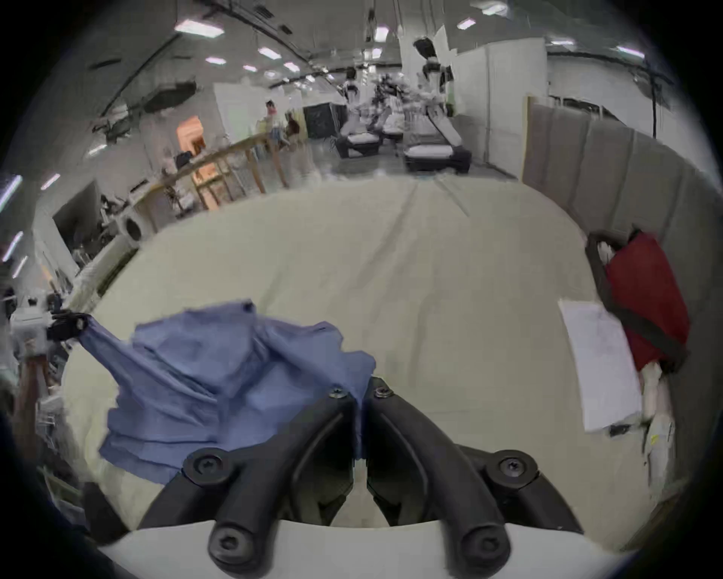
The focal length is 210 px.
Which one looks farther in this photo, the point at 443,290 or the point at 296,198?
the point at 296,198

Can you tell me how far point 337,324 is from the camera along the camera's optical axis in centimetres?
29.3

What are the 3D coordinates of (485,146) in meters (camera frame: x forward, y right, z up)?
(2.149, 1.682, 1.935)

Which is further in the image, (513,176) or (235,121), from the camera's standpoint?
(235,121)

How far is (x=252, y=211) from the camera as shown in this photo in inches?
27.14

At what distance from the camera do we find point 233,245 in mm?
515

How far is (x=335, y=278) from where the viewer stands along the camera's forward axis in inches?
14.18

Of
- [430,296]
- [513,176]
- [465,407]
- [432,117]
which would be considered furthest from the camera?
[513,176]

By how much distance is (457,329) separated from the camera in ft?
0.860

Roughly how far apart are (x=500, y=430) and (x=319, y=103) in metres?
8.216

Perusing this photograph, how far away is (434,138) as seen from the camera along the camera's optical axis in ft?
12.478

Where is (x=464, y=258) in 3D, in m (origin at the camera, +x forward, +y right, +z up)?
(0.354, 0.185, 0.056)

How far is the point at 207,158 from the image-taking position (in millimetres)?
1204

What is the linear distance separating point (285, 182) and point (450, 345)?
94.28 inches

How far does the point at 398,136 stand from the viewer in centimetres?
349.4

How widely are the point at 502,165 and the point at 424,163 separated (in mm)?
1212

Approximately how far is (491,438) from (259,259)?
50.8cm

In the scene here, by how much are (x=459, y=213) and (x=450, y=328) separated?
34.1 cm

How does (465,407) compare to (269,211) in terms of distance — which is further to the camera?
(269,211)

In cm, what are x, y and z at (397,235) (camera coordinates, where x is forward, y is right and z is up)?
(43.0, 7.5, 11.3)

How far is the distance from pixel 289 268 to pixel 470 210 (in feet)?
1.515

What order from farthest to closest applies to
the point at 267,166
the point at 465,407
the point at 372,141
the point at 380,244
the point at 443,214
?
the point at 267,166
the point at 372,141
the point at 443,214
the point at 380,244
the point at 465,407

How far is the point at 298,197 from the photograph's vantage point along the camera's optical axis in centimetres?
69.6
